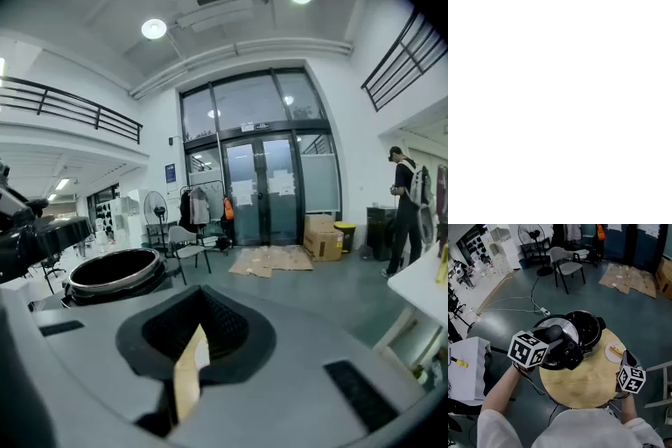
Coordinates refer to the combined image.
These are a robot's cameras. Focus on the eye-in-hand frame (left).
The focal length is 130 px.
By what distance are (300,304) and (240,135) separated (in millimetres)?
3182

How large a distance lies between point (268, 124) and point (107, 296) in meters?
3.47

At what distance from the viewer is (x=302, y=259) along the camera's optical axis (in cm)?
215.3

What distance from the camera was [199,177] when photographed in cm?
309.3

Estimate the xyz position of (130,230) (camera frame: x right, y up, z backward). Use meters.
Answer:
(-2.445, -0.184, -2.924)

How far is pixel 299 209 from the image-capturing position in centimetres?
272.9

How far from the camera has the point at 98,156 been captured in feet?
5.67

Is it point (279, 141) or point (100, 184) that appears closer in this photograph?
point (279, 141)

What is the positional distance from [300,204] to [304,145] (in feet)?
4.31

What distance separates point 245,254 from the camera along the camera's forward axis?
8.708ft

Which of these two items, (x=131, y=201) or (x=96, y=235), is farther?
(x=96, y=235)

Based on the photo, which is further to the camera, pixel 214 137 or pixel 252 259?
pixel 214 137

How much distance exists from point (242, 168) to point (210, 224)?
1.55 m

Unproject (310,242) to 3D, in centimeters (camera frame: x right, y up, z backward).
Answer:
(158.3, -32.3, -223.0)

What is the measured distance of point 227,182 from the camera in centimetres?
296.5

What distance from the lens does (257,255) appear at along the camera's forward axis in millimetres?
2506

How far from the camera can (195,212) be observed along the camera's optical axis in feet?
8.74

